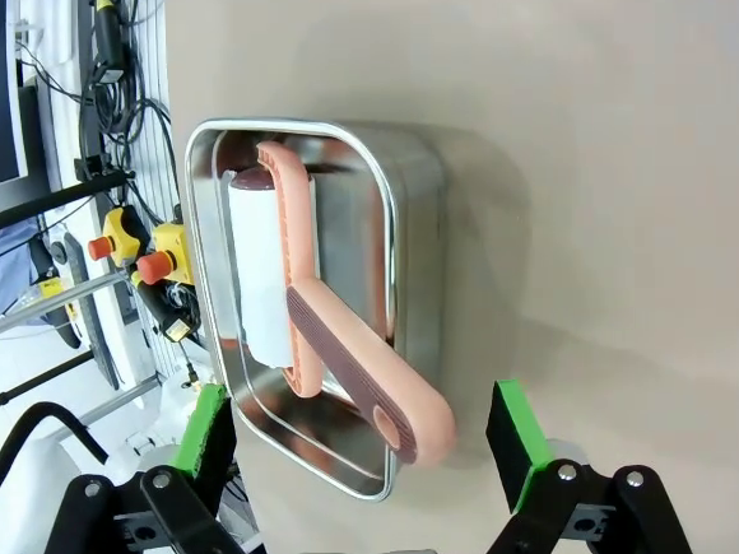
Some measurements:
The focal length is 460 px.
**Give me the range from the camera to pixel (193, 313).**
about 27.1 inches

**Judging by depth only, is pixel (87, 508) nearer to the viewer than pixel (705, 0)?**
yes

**Report the depth value at pixel (706, 450).**
about 5.9 inches

**What is the depth value of pixel (647, 198)?**
about 5.6 inches

**Pixel (706, 450) to pixel (581, 49), how far?**
about 6.7 inches

**Tell me how far it is between pixel (647, 198) and pixel (193, 313).**
about 26.3 inches

**Camera distance of pixel (581, 49)?**
about 5.4 inches

